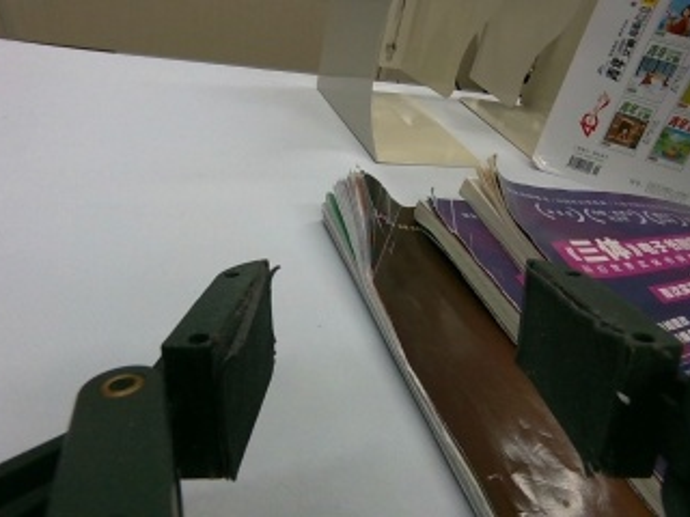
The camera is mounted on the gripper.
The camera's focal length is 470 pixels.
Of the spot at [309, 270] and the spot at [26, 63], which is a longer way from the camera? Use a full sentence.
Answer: Between the spot at [309, 270] and the spot at [26, 63], the one lying at greater depth is the spot at [26, 63].
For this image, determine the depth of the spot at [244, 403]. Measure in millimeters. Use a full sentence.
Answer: The z-distance from the camera to the spot at [244, 403] is 81 millimeters.
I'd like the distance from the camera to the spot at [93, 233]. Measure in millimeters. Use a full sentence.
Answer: The estimated depth of the spot at [93, 233] from the camera is 189 millimeters.
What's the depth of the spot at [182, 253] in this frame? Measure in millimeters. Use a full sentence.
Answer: As far as I can tell, the spot at [182, 253] is 190 millimeters from the camera.
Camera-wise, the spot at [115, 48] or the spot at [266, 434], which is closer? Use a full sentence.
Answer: Comparing the spot at [115, 48] with the spot at [266, 434], the nearer to the camera is the spot at [266, 434].
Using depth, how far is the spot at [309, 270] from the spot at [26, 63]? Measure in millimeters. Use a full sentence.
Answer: Between the spot at [309, 270] and the spot at [26, 63], the distance is 258 millimeters.
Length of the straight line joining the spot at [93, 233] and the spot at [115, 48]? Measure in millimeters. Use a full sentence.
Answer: The 3D distance between the spot at [93, 233] and the spot at [115, 48] comes to 1412 millimeters.
